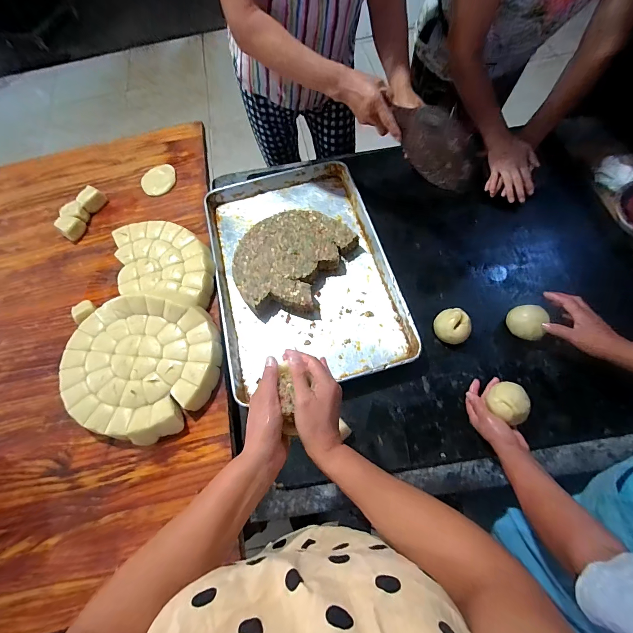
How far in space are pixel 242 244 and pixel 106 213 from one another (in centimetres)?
43.5

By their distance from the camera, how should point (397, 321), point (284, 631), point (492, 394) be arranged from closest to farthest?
1. point (284, 631)
2. point (492, 394)
3. point (397, 321)

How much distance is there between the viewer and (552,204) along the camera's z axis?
0.821m

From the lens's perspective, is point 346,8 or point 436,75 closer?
point 346,8

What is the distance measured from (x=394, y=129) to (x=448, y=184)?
15.3cm

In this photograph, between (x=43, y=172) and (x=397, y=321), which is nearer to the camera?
(x=397, y=321)

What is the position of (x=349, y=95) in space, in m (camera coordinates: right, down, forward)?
(0.066, -0.442, 0.644)

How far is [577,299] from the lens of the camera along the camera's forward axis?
24.54 inches

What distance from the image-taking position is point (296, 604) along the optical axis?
0.253 m

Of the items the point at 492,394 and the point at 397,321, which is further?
the point at 397,321

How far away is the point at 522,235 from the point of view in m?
0.810

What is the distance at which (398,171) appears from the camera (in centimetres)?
95.6

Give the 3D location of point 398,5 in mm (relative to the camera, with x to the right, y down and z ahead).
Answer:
(199, -752, 776)

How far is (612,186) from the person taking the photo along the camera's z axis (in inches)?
32.02

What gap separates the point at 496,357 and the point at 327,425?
0.494 m

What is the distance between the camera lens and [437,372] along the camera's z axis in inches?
27.30

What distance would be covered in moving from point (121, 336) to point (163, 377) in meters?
0.144

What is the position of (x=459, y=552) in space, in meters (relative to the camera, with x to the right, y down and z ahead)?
(0.133, 0.219, 0.298)

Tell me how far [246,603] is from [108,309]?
2.164ft

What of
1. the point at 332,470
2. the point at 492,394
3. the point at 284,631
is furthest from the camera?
the point at 492,394

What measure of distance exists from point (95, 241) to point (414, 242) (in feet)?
2.783

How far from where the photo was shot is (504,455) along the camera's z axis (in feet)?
1.753

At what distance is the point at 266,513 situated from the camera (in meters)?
0.623
